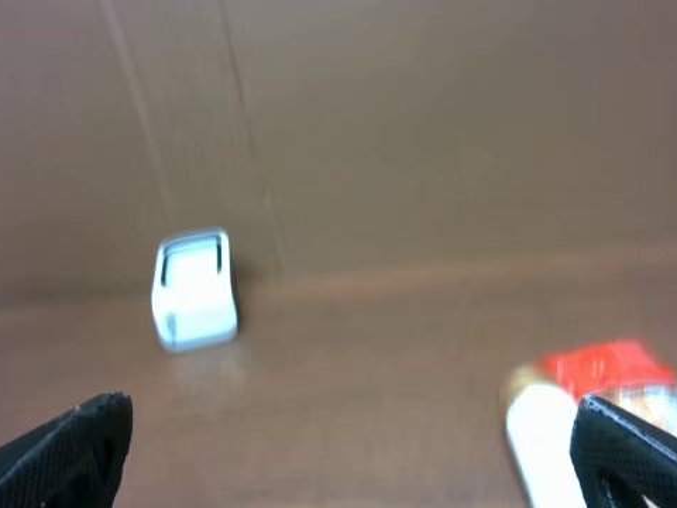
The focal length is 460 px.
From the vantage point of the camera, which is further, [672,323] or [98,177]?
[98,177]

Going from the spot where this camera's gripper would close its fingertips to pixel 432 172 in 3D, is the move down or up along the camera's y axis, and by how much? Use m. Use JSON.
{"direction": "up", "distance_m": 0.140}

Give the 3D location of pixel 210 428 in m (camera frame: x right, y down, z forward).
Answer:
(-0.109, 0.150, 0.395)

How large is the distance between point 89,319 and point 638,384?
645 mm

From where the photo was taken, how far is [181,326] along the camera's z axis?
0.526 metres

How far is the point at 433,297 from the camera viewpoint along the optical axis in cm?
54.2

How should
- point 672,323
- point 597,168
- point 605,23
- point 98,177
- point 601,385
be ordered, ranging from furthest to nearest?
1. point 98,177
2. point 597,168
3. point 605,23
4. point 672,323
5. point 601,385

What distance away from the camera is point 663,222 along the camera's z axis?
0.586m

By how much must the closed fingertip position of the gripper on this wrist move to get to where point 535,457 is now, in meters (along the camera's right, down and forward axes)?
(0.118, 0.090, 0.180)

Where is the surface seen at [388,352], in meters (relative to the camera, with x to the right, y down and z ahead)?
(0.050, 0.097, 0.455)

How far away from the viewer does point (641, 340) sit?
40.5cm

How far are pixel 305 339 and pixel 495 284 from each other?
0.236 metres

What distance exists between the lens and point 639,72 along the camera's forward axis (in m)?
0.520

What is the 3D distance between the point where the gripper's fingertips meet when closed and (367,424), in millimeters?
294

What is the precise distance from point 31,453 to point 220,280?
0.469 metres

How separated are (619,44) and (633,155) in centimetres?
13.5

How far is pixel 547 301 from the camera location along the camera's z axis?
49.0 cm

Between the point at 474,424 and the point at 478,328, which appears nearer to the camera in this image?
the point at 474,424

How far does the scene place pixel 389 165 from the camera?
59.4 cm

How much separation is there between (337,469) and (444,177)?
391 mm

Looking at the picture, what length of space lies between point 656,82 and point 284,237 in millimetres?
500

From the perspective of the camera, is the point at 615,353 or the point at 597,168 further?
the point at 597,168

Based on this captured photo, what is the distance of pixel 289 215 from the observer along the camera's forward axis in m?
0.635

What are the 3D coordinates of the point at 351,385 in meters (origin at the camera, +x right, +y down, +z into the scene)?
(0.012, 0.120, 0.418)

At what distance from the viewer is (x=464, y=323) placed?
0.480 m

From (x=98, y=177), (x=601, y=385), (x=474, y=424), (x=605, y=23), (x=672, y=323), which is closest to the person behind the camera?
(x=601, y=385)

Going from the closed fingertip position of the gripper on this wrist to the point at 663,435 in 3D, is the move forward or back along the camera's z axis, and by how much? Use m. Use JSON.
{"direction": "back", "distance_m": 0.023}
